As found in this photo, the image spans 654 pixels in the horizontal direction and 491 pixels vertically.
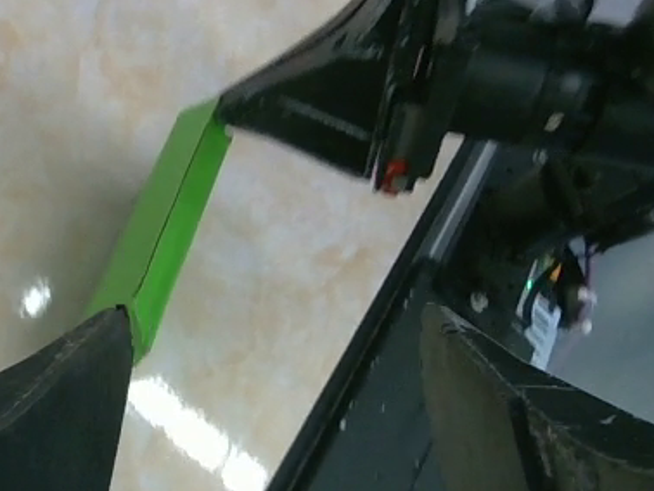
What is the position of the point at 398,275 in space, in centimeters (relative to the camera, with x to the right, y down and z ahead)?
(5.0, 2.1, 48.5)

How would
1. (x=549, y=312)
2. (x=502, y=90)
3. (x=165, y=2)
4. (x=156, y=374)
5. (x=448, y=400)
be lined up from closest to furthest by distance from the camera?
(x=448, y=400) → (x=502, y=90) → (x=156, y=374) → (x=165, y=2) → (x=549, y=312)

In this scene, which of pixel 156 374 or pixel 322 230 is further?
pixel 322 230

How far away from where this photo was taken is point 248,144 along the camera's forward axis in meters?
0.44

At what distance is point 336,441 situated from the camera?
406 millimetres

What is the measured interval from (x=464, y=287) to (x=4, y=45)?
34.4 cm

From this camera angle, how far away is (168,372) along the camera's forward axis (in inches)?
14.19

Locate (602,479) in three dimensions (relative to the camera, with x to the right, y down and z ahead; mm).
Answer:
(26, 22, 67)

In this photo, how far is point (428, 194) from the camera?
1.739 feet

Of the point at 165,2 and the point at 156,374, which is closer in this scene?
the point at 156,374

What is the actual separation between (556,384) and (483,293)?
41.6cm

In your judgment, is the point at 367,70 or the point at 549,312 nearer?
the point at 367,70

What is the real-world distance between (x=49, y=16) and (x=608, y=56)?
1.005 ft

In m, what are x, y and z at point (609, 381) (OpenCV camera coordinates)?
(0.230, 0.111, 0.574)

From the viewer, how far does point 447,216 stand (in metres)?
0.53

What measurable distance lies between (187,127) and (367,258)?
190 millimetres

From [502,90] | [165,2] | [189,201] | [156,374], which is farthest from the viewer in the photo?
[165,2]

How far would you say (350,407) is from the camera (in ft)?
1.38

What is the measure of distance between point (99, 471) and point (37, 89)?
0.31m

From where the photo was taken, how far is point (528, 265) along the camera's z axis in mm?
544

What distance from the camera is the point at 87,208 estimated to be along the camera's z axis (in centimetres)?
36.4

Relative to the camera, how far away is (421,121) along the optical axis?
271 mm

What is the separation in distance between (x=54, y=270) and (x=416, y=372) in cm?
24.2
